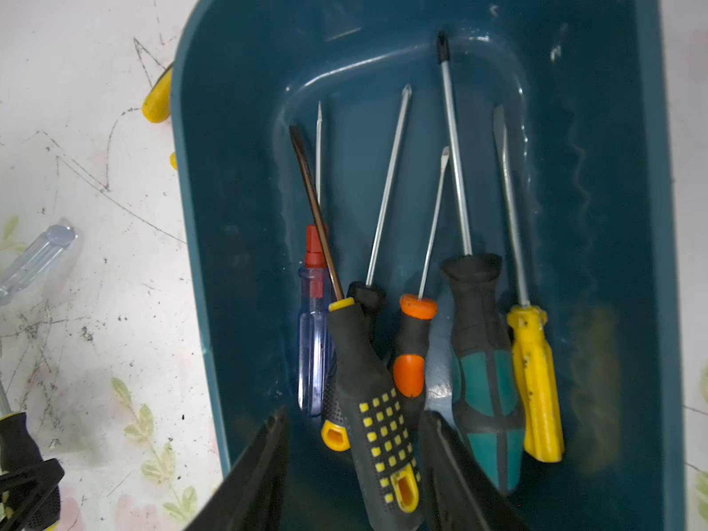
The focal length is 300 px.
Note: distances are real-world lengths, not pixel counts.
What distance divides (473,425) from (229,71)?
0.188m

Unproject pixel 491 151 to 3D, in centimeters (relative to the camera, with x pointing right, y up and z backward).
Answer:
(7.0, 5.5, -15.3)

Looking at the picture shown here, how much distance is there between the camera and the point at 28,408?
0.258 meters

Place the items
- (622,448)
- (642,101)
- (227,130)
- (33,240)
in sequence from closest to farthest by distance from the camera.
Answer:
(642,101) < (622,448) < (227,130) < (33,240)

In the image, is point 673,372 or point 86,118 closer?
point 673,372

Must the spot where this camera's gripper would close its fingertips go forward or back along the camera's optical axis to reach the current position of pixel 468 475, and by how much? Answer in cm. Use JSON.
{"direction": "back", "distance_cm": 2.5}

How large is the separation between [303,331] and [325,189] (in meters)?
0.078

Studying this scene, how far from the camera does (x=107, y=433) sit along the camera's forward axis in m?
0.238

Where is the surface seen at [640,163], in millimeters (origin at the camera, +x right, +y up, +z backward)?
(86, 28, -90)

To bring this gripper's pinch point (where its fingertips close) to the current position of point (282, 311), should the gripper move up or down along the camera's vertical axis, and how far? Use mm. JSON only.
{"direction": "up", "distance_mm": 24}

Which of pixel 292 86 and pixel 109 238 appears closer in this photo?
pixel 292 86

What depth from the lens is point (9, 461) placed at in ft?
0.676

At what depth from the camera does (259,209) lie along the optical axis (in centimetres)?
16.6

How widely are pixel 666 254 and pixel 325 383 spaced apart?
0.489 feet

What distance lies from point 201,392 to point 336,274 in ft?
0.457

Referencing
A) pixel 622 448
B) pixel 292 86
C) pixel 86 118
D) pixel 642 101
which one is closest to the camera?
pixel 642 101

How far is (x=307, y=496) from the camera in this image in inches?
6.29

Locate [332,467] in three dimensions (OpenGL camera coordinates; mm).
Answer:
(-13, -113, -180)

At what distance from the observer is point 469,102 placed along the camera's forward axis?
0.153 metres

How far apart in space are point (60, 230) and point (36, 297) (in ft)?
0.199

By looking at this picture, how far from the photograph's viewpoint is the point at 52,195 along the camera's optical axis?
0.232 metres

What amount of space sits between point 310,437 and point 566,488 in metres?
0.131

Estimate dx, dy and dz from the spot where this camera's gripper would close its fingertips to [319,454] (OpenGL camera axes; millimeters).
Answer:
(-20, -57, -84)

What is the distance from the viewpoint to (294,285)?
0.185 m

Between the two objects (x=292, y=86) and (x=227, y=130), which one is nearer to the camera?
(x=227, y=130)

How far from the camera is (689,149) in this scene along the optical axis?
5.42 inches

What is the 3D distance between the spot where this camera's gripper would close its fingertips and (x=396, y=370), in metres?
0.063
